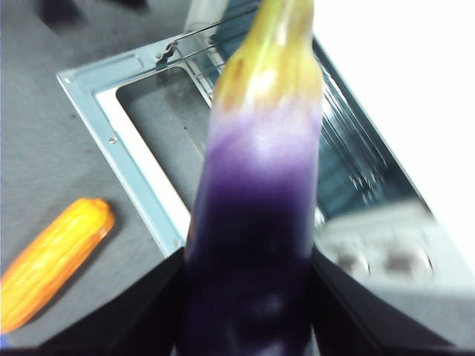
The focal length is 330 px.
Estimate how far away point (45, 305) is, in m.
0.32
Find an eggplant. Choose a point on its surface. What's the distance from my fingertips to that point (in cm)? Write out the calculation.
Where the fingertips would meet: pixel (246, 257), depth ≈ 12.3 cm
Eggplant: pixel (252, 201), depth ≈ 8.6 cm
Forward = object depth - fingertip depth = 8.6 - 12.3 = -3.7 cm
Right of the fingertips ≈ 0.1 cm
Down from the fingertips ≈ -2.3 cm
Straight-line distance = √(forward² + right² + down²) = √((-3.7)² + 0.1² + (-2.3)²) = 4.4 cm
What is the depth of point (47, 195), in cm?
34.1
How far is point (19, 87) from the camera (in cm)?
35.9
